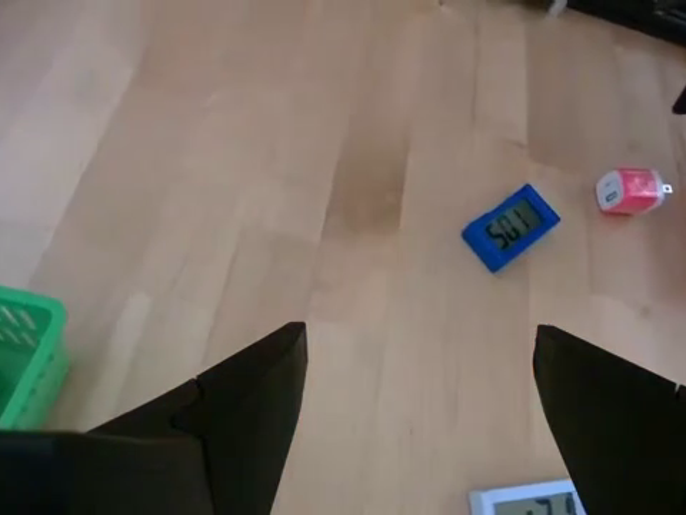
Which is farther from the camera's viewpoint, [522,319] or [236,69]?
[236,69]

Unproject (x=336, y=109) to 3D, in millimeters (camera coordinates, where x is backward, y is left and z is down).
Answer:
(-331, 4, -105)

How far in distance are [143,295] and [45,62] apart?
170 millimetres

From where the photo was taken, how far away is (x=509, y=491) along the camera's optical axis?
9.20 inches

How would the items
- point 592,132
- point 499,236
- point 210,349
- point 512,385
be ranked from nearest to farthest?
point 210,349 < point 512,385 < point 499,236 < point 592,132

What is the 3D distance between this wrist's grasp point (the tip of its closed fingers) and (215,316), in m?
0.17

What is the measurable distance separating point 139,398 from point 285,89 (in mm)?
219

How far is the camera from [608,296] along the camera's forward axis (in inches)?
12.16

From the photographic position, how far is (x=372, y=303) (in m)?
0.27

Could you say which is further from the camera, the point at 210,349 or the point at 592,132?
the point at 592,132

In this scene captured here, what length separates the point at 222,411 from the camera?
6.5 centimetres

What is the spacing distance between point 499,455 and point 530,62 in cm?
32.7

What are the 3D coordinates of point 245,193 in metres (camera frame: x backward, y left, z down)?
(-0.290, 0.059, -0.039)

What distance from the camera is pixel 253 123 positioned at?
312 mm

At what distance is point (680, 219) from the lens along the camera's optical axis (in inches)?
13.89

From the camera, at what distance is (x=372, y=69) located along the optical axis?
0.35m

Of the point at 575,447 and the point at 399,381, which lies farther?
the point at 399,381

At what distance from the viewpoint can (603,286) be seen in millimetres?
311

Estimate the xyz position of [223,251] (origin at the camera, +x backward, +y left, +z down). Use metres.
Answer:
(-0.271, 0.068, -0.004)

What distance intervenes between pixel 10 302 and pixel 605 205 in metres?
0.36

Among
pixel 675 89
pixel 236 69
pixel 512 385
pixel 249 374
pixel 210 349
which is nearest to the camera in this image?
pixel 249 374

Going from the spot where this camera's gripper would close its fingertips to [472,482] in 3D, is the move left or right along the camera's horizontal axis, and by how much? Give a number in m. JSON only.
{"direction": "right", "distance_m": 0.052}

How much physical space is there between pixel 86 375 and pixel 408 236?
193 mm

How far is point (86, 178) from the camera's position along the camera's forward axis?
0.901 ft

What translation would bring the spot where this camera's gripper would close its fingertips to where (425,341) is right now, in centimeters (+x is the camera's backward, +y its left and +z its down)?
(-16.2, -3.1, 2.9)

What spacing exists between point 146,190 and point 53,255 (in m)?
0.06

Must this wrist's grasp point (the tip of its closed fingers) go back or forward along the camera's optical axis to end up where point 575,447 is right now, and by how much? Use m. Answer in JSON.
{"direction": "back", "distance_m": 0.024}
